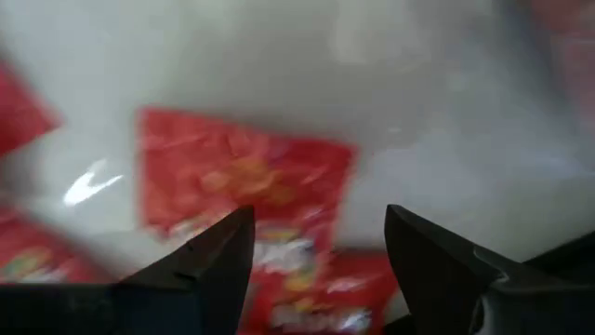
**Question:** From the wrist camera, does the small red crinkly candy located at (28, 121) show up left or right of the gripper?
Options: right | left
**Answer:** left

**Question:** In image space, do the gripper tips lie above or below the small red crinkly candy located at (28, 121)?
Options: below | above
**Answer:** below

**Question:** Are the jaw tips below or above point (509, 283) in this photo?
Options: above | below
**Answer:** above

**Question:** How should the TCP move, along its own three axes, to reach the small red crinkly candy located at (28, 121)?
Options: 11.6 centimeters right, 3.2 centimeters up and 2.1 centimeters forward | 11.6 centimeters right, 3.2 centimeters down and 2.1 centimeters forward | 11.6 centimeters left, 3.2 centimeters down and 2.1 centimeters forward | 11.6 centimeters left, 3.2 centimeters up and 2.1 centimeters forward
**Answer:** 11.6 centimeters left, 3.2 centimeters up and 2.1 centimeters forward

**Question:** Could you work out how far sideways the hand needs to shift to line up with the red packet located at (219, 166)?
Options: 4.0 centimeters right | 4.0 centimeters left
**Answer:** 4.0 centimeters left

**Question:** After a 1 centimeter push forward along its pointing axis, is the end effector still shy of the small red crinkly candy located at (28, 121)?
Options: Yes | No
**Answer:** Yes

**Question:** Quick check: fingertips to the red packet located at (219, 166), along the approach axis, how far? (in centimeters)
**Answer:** 1.4 centimeters.

